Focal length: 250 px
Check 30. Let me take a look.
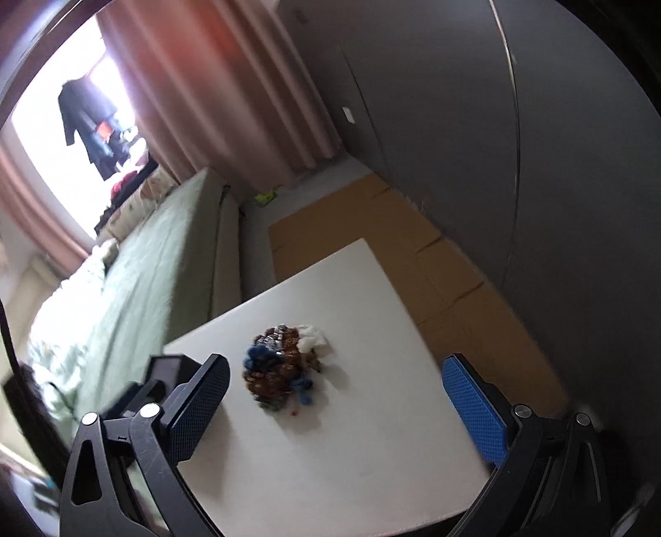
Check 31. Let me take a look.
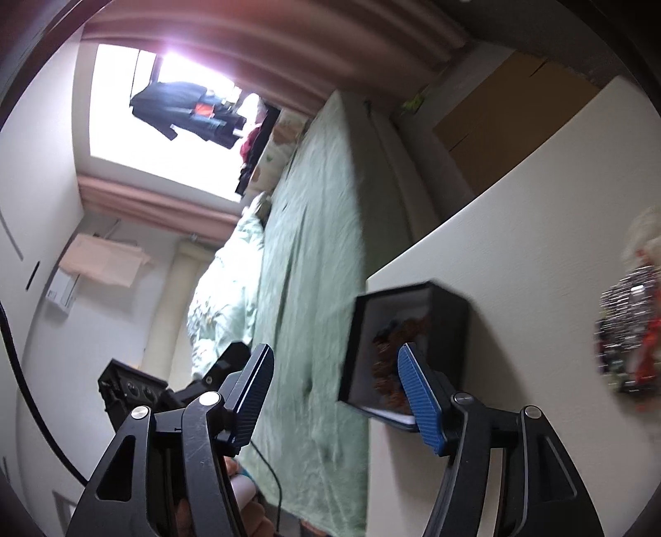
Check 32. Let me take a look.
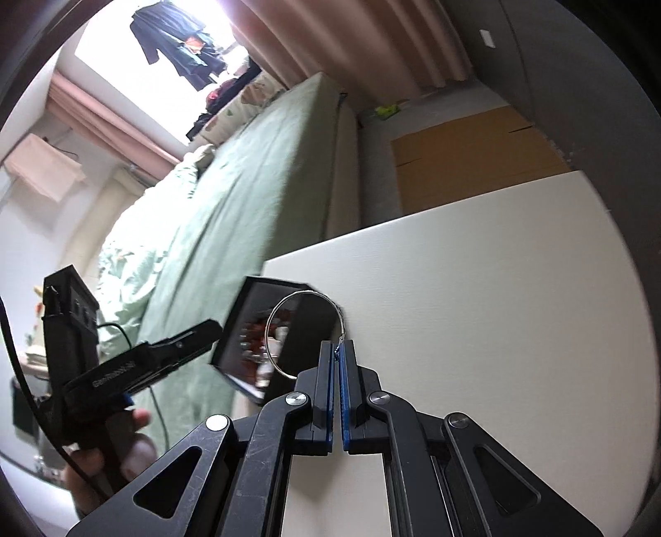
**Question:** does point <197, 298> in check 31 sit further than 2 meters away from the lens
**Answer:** No.

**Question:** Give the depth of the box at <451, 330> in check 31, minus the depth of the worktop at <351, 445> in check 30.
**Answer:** -0.032 meters.

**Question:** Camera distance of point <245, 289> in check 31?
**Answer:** About 1.154 meters.

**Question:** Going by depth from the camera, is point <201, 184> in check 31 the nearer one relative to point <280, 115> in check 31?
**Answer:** No.

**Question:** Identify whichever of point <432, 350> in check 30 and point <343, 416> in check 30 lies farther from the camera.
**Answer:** Point <432, 350> in check 30.

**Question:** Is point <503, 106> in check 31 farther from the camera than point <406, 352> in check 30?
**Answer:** Yes.

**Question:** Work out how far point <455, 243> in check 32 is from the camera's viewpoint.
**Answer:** About 0.209 meters.

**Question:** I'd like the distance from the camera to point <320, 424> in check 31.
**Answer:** About 0.342 meters.

